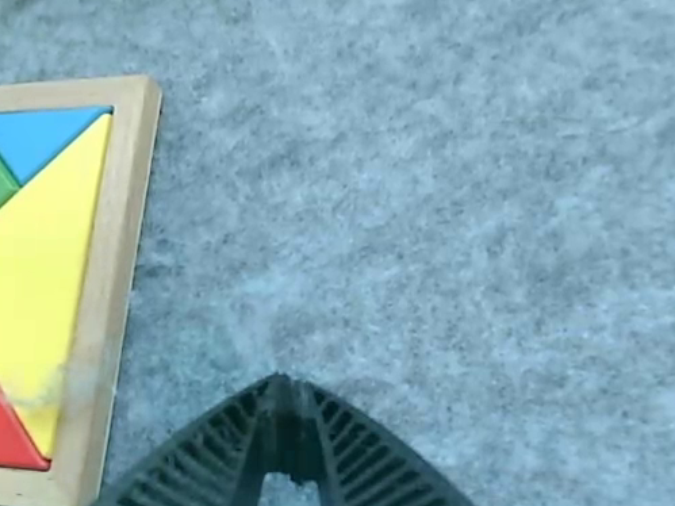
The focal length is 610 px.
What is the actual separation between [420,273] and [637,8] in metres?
0.091

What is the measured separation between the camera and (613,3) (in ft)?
0.546

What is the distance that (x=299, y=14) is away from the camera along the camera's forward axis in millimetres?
187

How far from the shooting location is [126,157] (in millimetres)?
173

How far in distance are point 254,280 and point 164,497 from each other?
7.8 cm

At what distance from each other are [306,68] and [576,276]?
95 mm

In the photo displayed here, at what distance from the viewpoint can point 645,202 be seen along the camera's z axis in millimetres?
149

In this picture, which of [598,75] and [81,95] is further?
[81,95]

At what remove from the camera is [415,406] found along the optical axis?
145 mm

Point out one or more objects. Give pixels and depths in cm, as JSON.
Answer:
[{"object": "yellow triangle", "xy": [26, 269], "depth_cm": 16.7}]

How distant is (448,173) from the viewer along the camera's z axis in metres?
0.161

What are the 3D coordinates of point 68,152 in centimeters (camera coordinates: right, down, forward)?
(-7.7, -2.9, 17.7)

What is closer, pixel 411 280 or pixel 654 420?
pixel 654 420

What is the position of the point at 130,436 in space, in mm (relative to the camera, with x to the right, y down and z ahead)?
(-54, 48, 157)

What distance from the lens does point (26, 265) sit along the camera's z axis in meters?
0.168

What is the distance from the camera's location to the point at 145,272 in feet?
0.560

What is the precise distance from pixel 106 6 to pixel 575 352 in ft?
0.587

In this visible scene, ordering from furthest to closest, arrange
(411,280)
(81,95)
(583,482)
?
(81,95) > (411,280) > (583,482)
